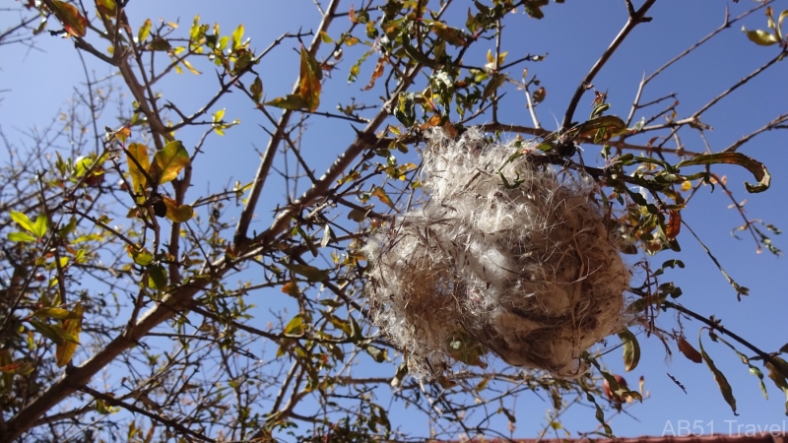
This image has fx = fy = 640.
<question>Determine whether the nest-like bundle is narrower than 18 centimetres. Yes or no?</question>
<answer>Yes.</answer>
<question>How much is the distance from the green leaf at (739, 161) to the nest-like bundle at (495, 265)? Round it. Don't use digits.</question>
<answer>Thirteen centimetres.</answer>
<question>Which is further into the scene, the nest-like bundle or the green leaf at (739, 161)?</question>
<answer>The nest-like bundle.</answer>
